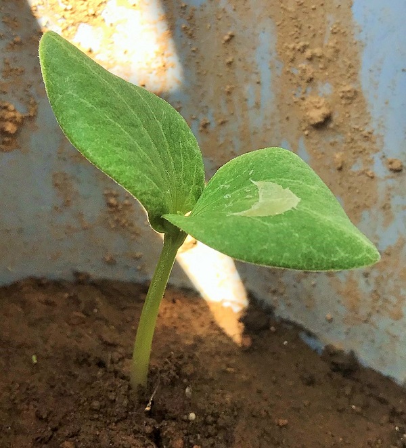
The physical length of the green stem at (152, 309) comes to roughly 0.037 meters.
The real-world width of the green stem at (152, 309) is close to 0.004 meters.
